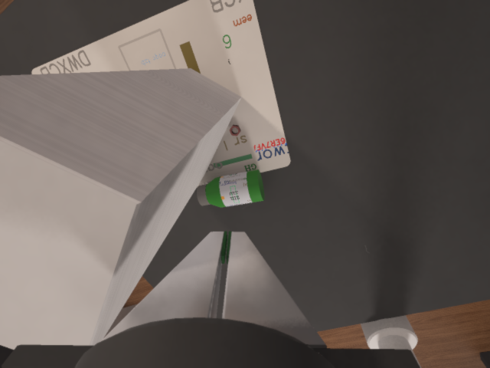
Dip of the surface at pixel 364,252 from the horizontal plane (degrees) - 0 deg
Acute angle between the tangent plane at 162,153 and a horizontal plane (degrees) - 90 deg
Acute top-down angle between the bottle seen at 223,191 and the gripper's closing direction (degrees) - 14 deg
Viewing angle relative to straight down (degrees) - 28 deg
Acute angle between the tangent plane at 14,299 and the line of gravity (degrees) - 90 deg
